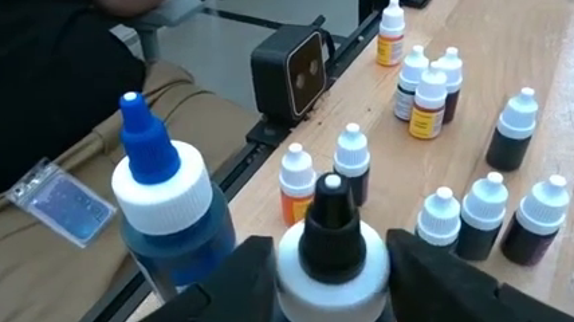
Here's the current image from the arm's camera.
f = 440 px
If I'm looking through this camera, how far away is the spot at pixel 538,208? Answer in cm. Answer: 18.0
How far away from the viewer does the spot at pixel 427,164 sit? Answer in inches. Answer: 10.0
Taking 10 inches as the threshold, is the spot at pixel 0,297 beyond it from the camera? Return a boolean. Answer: True
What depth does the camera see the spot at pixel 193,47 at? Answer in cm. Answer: 211.7
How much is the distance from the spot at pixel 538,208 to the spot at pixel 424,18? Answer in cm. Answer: 25.4
